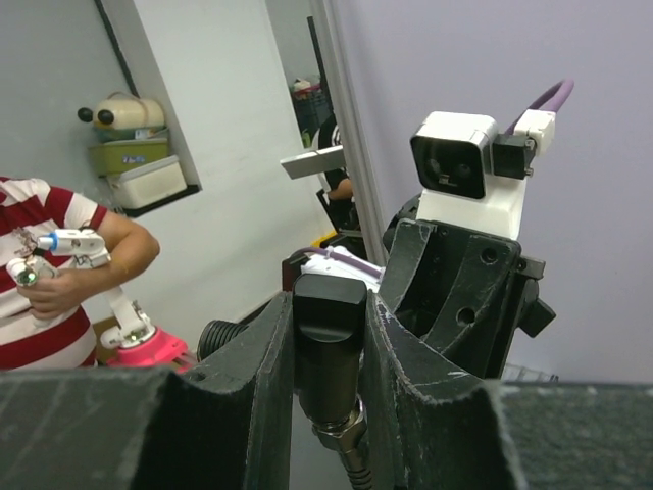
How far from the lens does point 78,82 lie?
2094 mm

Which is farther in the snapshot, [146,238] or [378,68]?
[146,238]

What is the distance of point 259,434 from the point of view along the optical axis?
65 millimetres

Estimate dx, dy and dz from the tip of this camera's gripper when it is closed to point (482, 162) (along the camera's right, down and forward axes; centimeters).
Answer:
(7.7, -6.3, 5.6)

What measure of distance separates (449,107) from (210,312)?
2206 millimetres

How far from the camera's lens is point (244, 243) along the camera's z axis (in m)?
2.619

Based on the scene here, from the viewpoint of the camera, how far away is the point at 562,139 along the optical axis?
52.3 centimetres

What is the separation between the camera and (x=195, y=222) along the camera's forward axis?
2.363 m

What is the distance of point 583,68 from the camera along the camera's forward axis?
0.474 m

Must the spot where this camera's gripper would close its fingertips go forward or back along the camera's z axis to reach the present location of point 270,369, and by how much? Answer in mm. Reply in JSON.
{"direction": "back", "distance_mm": 71}

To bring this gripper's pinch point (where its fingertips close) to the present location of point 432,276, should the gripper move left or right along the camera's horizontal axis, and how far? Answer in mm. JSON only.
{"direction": "right", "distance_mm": 57}

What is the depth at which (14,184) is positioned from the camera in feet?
2.789

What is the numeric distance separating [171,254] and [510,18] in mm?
2147

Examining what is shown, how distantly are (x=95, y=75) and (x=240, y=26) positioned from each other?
90.3 cm

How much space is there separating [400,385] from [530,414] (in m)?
0.036

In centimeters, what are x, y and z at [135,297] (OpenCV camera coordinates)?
(-108.2, 25.1, 216.5)

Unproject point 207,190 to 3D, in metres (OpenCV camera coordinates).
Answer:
(-0.760, -0.364, 2.399)

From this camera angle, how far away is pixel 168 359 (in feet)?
3.141

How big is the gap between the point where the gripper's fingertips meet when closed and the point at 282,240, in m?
2.719

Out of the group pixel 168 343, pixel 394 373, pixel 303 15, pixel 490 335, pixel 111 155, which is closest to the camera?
pixel 394 373

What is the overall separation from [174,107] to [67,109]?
52.8 cm

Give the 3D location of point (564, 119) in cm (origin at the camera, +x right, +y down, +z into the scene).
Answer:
(29.7, -16.9, 51.2)

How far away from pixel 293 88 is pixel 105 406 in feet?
10.306

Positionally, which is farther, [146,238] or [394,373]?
[146,238]

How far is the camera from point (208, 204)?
7.915 feet

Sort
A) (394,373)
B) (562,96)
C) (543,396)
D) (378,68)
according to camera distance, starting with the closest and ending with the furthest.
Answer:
1. (543,396)
2. (394,373)
3. (562,96)
4. (378,68)

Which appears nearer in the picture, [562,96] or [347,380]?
[347,380]
